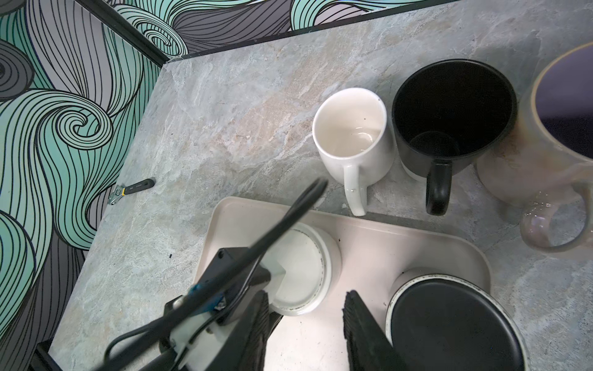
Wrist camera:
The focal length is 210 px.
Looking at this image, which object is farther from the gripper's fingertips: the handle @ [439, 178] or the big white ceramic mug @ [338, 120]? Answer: The big white ceramic mug.
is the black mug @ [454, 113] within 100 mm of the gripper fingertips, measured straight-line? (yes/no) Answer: No.
